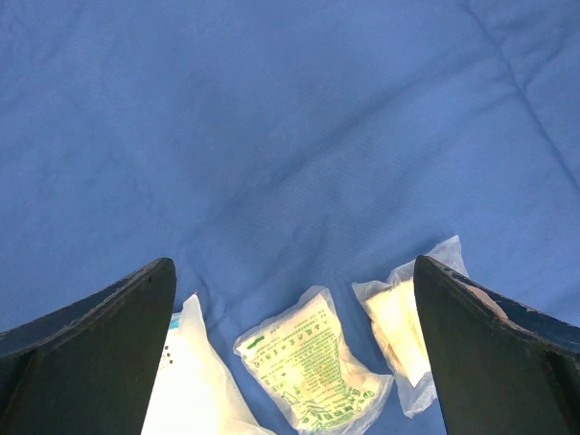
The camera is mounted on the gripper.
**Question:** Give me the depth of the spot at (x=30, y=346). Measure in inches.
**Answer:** Close to 2.9 inches.

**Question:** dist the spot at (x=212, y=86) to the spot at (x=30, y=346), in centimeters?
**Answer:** Around 29.3 centimeters.

